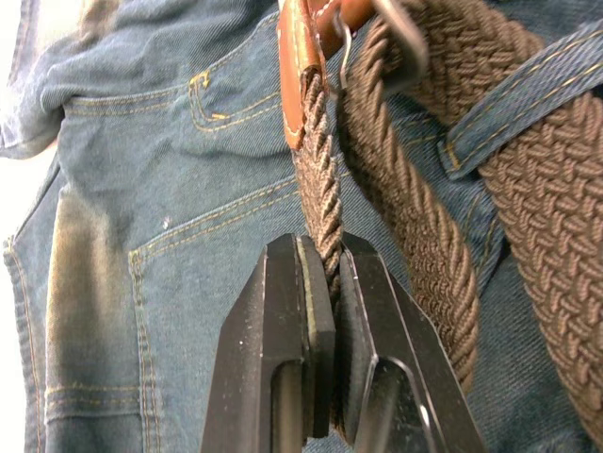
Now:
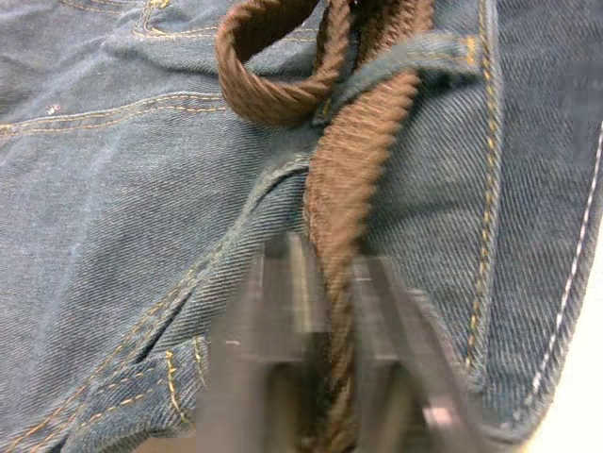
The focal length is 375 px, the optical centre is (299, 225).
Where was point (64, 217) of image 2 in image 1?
hidden
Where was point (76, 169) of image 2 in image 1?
[224, 275]
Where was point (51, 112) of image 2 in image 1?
[166, 226]
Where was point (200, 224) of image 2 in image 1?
hidden
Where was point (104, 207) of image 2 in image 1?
hidden
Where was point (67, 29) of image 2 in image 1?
[128, 139]
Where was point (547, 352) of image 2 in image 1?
out of view
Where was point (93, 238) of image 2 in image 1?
hidden
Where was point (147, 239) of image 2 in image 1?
hidden
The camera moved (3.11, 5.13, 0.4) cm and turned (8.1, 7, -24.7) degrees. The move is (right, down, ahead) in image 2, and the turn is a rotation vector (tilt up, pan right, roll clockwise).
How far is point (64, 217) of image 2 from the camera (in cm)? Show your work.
Same point in image 1: hidden, so can't triangulate
Depth by eye ≈ 15.3 cm
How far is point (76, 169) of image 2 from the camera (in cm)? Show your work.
Same point in image 1: (224, 275)
Lens distortion: small
With the camera's turn undone = (224, 275) rotated by (-8.1, -7, 24.7) degrees = (147, 283)
Disparity in y = 283 - 169 = 114 px
Pixels from centre = 283 - 225 = 58 px
Depth = (focal length × move down - pixels from centre × move ahead) / disparity = (375 × 5.13 - 58 × 0.4) / 114 = (1923.75 - 23.2) / 114 = 1900.55 / 114 = 16.7 cm
